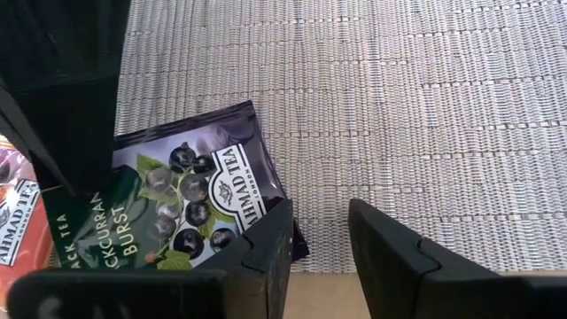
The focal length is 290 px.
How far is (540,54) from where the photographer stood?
12.1cm

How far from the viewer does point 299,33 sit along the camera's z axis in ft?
0.43

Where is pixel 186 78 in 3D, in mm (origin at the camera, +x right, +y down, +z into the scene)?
(-45, -38, 130)

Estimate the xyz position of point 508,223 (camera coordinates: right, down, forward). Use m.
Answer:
(0.083, 0.023, 0.107)

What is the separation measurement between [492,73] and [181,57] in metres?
0.14

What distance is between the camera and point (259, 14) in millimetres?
136

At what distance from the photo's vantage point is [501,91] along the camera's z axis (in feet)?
0.39

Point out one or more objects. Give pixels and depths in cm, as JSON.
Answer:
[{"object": "dark green-black tea packet", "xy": [190, 199], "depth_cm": 10.9}, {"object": "grey ribbed mat", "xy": [399, 89], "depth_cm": 12.1}]

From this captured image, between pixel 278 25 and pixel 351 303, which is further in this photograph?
pixel 278 25

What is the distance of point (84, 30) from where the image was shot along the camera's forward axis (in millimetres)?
76

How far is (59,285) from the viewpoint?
3.5 cm

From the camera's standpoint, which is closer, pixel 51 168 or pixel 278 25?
pixel 51 168

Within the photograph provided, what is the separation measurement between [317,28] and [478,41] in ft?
0.23

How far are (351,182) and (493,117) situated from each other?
6.4 centimetres

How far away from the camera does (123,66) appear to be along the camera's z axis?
134mm

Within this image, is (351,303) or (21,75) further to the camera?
(351,303)

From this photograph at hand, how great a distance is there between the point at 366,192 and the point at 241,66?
78 mm

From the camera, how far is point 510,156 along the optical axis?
0.364 ft
